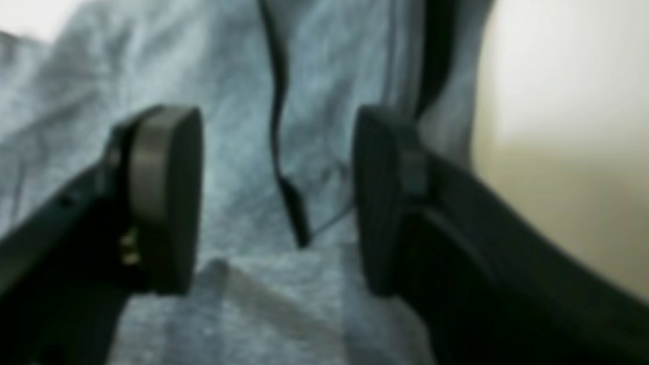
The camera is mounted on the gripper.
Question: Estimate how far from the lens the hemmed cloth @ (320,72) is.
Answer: 0.174 meters.

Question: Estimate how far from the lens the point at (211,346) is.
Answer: 0.149 meters.

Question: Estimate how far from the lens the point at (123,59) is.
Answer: 0.195 meters.

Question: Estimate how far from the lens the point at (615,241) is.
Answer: 0.154 meters.

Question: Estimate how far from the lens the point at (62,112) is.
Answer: 0.194 meters.

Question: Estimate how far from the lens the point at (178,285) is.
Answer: 0.093 meters.

